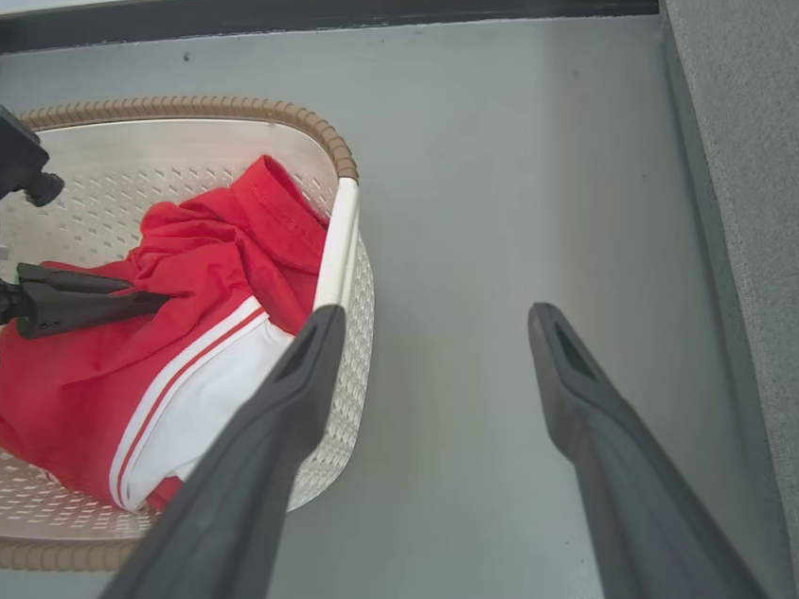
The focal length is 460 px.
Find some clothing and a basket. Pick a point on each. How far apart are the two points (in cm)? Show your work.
Clothing: at (206, 308), depth: about 26.2 cm
Basket: at (179, 106), depth: about 26.3 cm
Gap in the image plane: about 12.0 cm
Depth gap = 26.3 - 26.2 = 0.1 cm
Distance = sqrt(gap in the image plane^2 + depth gap^2) = sqrt(12.0^2 + 0.1^2) = 12.0 cm
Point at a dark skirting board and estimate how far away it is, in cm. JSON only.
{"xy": [303, 6], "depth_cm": 47.5}
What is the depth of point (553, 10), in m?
0.461
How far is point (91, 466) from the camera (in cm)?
25.5
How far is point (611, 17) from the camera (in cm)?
45.8
